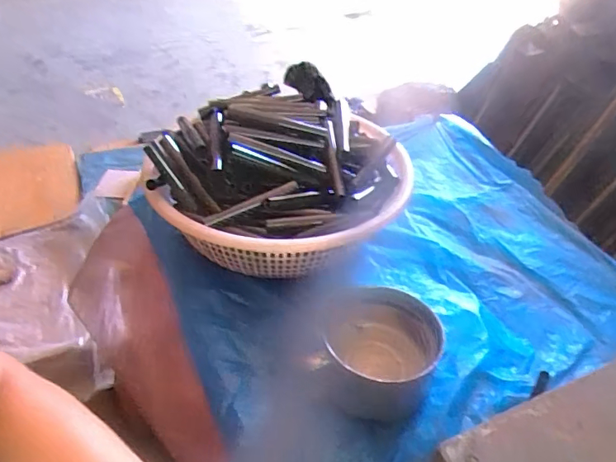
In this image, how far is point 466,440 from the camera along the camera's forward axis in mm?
400

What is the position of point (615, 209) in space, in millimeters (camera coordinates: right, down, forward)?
(725, -52, 1167)

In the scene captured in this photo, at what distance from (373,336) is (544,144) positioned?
38.60 inches

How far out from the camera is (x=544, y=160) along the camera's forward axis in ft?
4.453

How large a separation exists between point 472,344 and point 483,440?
244 mm

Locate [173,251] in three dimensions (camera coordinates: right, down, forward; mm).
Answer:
(-209, 31, 770)

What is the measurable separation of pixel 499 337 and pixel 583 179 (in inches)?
33.18

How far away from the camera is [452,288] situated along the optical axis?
2.437 ft

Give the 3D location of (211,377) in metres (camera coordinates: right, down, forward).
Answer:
(-0.118, 0.180, 0.608)

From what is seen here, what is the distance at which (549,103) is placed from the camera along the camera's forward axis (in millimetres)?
1308

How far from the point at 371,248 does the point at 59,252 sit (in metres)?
0.865

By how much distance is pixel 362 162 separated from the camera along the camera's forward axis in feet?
2.486

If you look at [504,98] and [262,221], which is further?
[504,98]

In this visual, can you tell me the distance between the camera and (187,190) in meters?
0.695

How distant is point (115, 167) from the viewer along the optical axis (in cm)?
153.9

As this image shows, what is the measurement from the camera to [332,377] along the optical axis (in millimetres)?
613

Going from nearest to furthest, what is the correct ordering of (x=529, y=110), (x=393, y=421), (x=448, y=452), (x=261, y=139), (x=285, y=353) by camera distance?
(x=448, y=452) < (x=393, y=421) < (x=285, y=353) < (x=261, y=139) < (x=529, y=110)

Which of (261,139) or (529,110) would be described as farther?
(529,110)

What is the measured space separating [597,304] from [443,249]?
227 millimetres

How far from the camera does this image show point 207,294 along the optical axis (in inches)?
28.16

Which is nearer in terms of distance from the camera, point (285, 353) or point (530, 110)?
point (285, 353)

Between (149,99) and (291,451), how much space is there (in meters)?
2.384

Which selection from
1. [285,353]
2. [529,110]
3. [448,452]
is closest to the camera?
[448,452]
